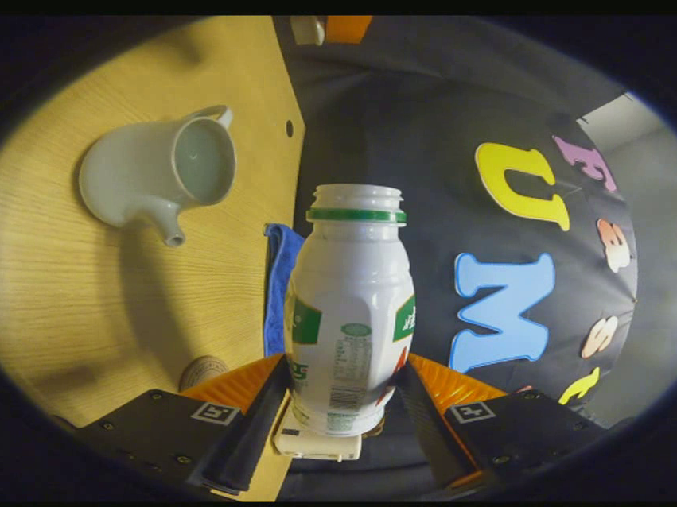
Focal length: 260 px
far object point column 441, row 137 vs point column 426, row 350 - point column 441, row 137
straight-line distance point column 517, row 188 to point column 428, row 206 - 269 mm
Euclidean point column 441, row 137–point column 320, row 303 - 692 mm
